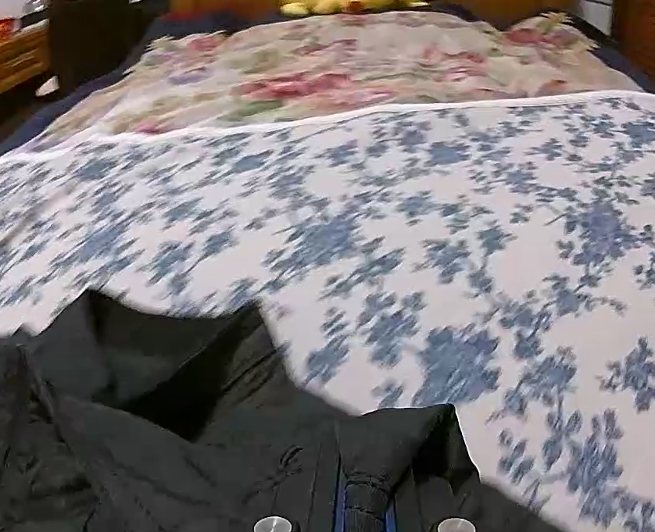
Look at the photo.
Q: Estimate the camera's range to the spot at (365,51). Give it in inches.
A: roughly 43.4 in
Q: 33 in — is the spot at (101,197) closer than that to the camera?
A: yes
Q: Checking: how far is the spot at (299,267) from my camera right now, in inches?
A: roughly 15.1 in
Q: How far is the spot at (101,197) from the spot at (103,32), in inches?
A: roughly 40.1 in
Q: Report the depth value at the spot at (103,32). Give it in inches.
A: roughly 49.0 in
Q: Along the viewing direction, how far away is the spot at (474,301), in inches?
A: roughly 12.7 in
